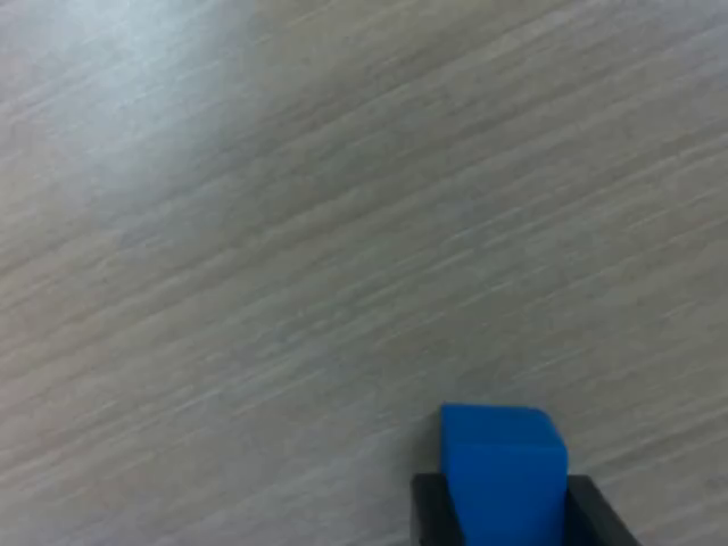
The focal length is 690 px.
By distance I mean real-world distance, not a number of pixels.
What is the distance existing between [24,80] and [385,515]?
140mm

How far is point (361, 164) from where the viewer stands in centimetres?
16.7

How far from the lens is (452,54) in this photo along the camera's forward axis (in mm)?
162

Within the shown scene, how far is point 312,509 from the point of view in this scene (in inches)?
7.15

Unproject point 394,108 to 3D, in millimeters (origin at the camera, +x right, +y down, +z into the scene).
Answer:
(7, -40, 165)

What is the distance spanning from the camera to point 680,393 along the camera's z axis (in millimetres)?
172

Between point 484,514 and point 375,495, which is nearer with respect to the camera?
point 484,514

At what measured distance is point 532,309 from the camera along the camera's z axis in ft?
0.56

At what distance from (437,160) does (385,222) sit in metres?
0.02

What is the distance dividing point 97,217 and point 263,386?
5.9 centimetres

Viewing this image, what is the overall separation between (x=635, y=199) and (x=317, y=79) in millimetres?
80

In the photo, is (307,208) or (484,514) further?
(307,208)

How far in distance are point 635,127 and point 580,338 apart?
5.1cm

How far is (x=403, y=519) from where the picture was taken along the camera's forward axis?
0.593 feet

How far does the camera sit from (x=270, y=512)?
0.18m

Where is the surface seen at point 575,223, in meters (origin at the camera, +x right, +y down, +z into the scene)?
(0.051, -0.012, 0.167)

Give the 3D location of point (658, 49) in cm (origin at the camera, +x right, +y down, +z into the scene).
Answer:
(6.7, -5.1, 16.0)

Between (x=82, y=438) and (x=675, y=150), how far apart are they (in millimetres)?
163

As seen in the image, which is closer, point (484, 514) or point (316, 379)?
point (484, 514)

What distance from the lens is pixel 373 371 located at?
0.17 meters

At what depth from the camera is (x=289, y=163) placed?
16.8cm
